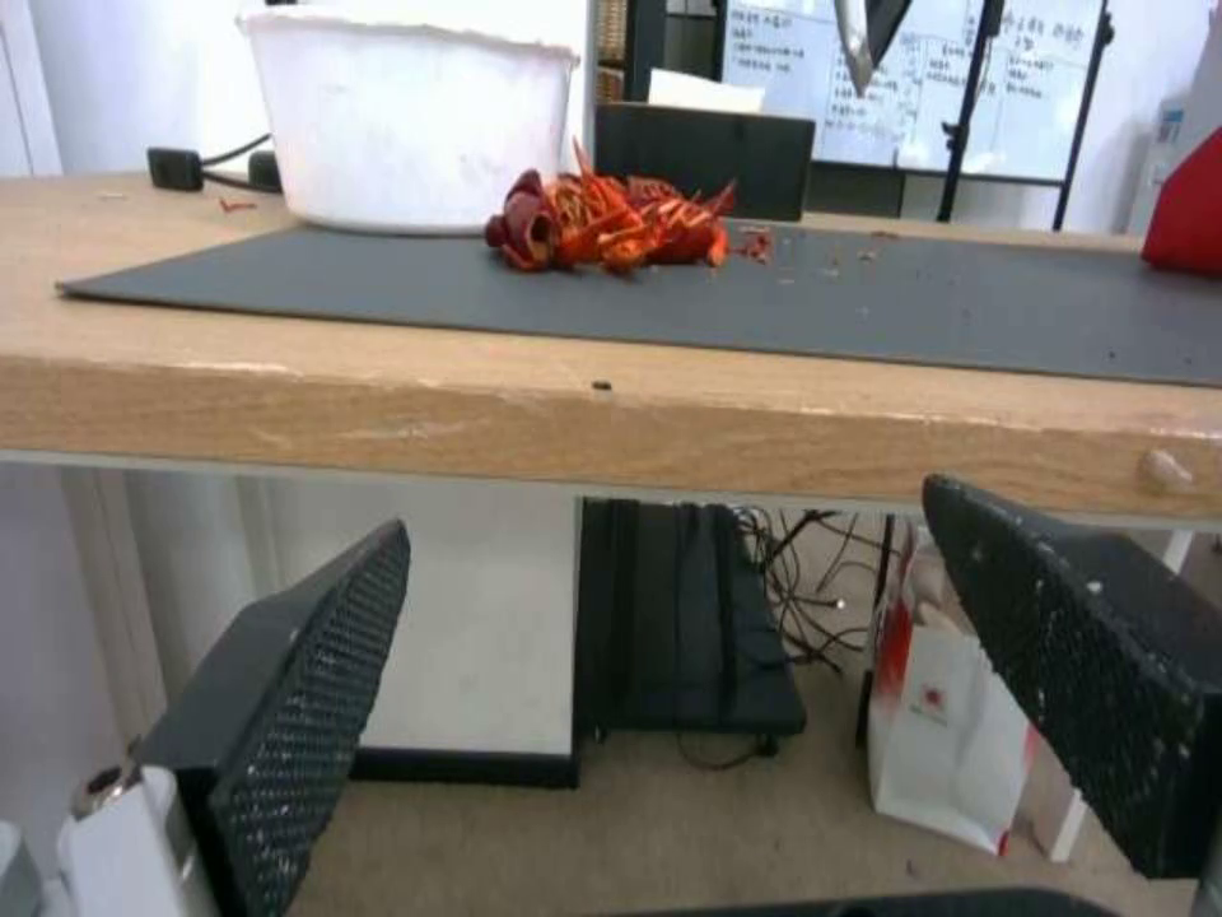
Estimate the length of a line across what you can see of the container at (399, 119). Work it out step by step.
Real size ≈ 17.9 cm
Edges: (268, 120), (564, 118)
Size in the image = √((564 - 268)² + (120 - 118)²) = 296 px
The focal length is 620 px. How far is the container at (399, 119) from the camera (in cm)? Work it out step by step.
Distance = focal length × real size / size in the image = 620 × 17.9 / 296 = 37.5 cm
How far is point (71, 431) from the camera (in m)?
0.176
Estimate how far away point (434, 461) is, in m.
0.180
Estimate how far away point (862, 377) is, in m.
0.206
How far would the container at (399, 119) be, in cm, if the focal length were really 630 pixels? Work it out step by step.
Distance = focal length × real size / size in the image = 630 × 17.9 / 296 = 38.1 cm
